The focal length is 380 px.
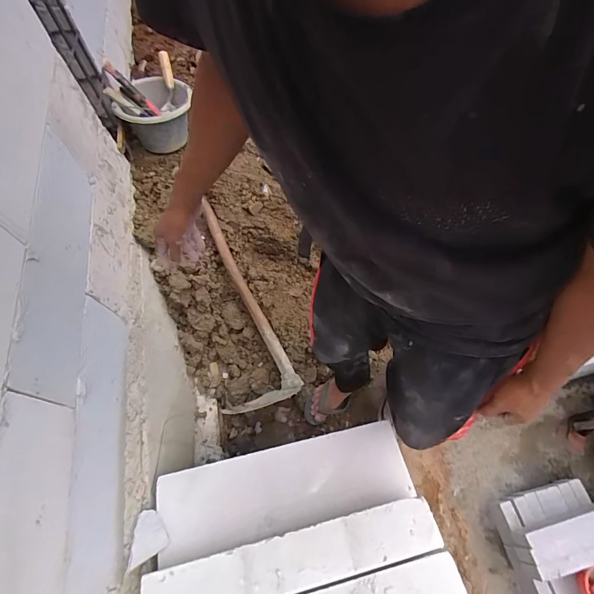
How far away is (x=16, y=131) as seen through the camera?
0.702 m

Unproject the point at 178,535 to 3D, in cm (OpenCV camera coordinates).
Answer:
(-25.4, 50.9, 81.5)

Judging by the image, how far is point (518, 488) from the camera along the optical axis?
7.626 ft

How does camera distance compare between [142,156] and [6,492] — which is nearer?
[6,492]

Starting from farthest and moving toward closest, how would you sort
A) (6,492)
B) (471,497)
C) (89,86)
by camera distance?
1. (471,497)
2. (89,86)
3. (6,492)

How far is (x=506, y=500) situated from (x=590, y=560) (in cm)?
42.6

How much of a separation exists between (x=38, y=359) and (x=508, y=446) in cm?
271.3

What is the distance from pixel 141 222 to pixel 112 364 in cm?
49.7

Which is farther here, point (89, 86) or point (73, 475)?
point (89, 86)

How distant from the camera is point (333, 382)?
4.031 ft

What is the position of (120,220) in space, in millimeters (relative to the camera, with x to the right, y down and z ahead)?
(-507, -220, 1094)

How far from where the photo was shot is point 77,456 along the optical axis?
2.290 ft

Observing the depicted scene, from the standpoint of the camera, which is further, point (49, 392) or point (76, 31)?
point (76, 31)

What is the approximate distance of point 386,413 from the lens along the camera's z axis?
117.0 cm

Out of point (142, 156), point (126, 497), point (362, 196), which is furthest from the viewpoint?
point (142, 156)

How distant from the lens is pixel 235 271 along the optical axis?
1216mm

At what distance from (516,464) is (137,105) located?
9.215ft

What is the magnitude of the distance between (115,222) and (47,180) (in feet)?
0.917

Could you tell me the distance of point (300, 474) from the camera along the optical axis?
0.903 metres

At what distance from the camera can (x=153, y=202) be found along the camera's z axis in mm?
1233

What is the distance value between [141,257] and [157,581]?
2.685ft

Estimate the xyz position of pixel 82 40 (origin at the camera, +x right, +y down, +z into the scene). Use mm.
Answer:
(-600, -717, 1064)

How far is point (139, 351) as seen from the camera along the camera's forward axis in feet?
3.320
